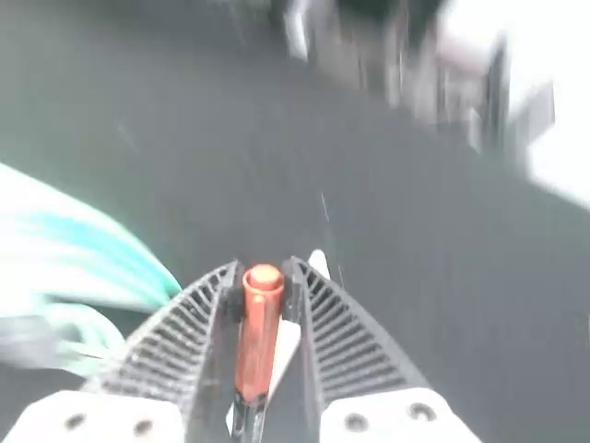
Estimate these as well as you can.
1. Kindly provide the distance between the spot at [271, 248] and the spot at [281, 257]. Give it in cm. Return JSON.
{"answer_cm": 1.1}
2. Checking: how far is the spot at [281, 257] from my camera right now? Give it in cm. Return JSON.
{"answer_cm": 33.0}
3. What's the distance from my viewpoint to the spot at [52, 383]? Give it in cm. Return JSON.
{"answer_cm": 26.2}
